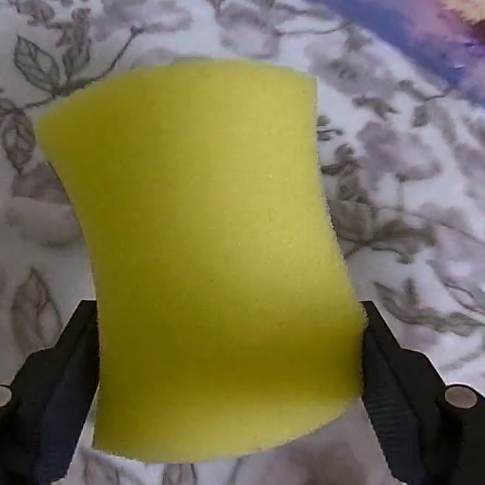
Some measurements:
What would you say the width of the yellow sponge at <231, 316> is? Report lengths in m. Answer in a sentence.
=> A grasp on the yellow sponge at <231, 316> requires a jaw opening of about 0.061 metres.
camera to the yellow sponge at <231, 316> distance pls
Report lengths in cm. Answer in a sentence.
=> Seen from the camera, the yellow sponge at <231, 316> lies at a depth of 9.3 centimetres.
